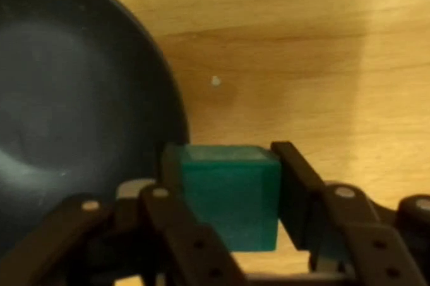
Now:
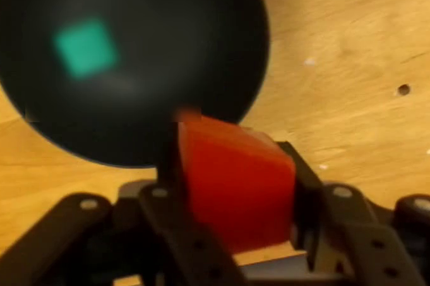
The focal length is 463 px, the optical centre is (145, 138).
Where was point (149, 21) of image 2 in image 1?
[62, 105]
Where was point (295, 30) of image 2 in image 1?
hidden
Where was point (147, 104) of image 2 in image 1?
[43, 201]
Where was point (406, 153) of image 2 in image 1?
out of view
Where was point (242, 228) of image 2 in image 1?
moved
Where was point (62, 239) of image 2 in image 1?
on the gripper
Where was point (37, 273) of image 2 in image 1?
on the gripper
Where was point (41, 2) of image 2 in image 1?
out of view
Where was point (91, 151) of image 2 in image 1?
out of view
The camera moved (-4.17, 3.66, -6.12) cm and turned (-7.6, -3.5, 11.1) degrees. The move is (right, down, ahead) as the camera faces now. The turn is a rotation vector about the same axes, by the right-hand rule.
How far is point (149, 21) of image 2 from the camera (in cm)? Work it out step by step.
Match in image 1: (62, 105)
Lens distortion: small
Without the rotation = (62, 105) rotated by (7.6, 3.5, -11.1) degrees = (79, 57)
Shift in x = 79 - 149 = -70 px
Pixels from centre = 79 - 145 = -66 px
Depth = (focal length * move right - pixels from centre * move ahead) / shift = (463 * (-4.17) - (-66) * (-6.12)) / (-70) = (-1930.71 - 403.92) / (-70) = -2334.63 / (-70) = 33.4 cm
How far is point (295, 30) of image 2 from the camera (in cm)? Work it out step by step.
Match in image 1: hidden, so can't triangulate
Estimated depth: about 32.7 cm
